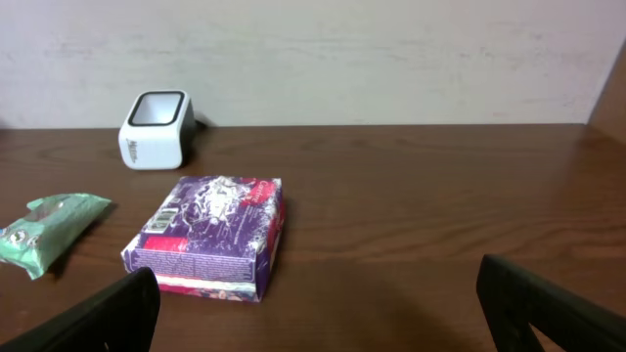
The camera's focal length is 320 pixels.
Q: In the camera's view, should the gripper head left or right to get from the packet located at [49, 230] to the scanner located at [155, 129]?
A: right
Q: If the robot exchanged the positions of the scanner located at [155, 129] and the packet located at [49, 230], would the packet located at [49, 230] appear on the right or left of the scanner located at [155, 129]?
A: right
